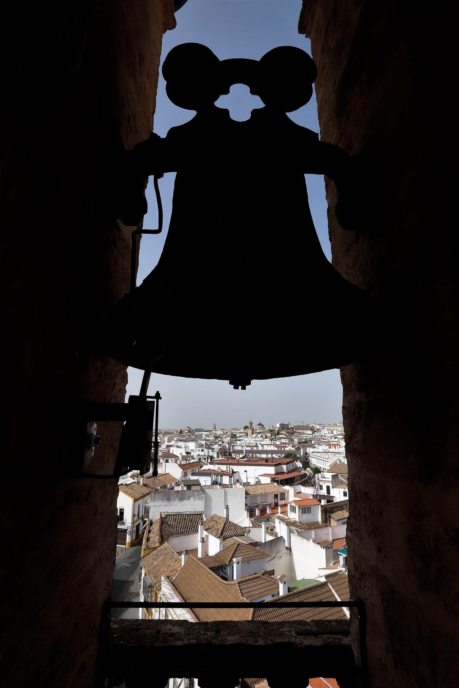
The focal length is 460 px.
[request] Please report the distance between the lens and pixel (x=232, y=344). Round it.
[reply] Roughly 2.2m.
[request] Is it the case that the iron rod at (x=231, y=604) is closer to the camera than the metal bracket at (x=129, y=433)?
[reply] Nope.
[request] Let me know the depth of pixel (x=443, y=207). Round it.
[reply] Roughly 1.5m.
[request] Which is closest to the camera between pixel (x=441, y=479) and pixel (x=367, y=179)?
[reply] Pixel (x=441, y=479).
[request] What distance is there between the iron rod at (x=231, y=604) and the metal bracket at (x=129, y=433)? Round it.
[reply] Roughly 1.0m.
